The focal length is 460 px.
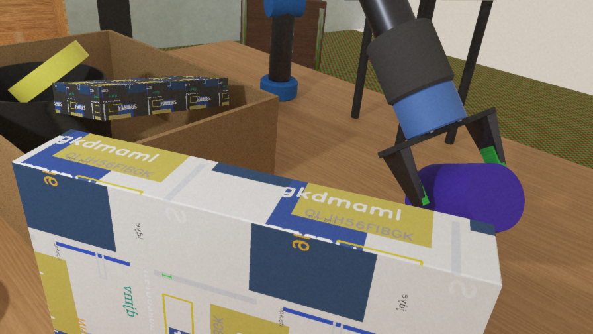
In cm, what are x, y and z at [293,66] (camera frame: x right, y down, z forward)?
(-0.7, -23.9, 110.6)

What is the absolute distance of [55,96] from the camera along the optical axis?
523 millimetres

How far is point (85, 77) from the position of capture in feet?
2.354

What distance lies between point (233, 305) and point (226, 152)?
0.293 meters

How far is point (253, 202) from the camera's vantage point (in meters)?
0.272

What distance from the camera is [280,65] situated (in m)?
0.880

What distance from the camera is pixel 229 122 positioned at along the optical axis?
1.792ft

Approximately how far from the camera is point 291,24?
0.850 metres

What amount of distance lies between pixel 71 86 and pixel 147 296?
0.288 metres

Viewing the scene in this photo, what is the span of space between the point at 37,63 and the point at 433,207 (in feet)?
2.022

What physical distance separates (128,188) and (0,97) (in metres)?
0.538

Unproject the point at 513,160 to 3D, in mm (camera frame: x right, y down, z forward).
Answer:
(358, -11, 765)

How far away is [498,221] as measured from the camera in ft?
1.350

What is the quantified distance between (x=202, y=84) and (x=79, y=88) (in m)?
0.139

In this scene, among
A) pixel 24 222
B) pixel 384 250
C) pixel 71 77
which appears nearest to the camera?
pixel 384 250

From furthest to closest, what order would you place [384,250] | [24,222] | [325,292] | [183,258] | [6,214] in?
[6,214] → [24,222] → [183,258] → [325,292] → [384,250]

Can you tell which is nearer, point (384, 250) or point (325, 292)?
point (384, 250)

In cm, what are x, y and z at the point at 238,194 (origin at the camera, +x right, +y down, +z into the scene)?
(-3.5, 1.6, 27.8)

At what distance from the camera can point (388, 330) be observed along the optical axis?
264mm

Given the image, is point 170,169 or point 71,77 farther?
point 71,77

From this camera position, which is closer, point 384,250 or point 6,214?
point 384,250

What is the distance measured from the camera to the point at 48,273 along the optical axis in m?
0.333

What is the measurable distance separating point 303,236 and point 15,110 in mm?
489
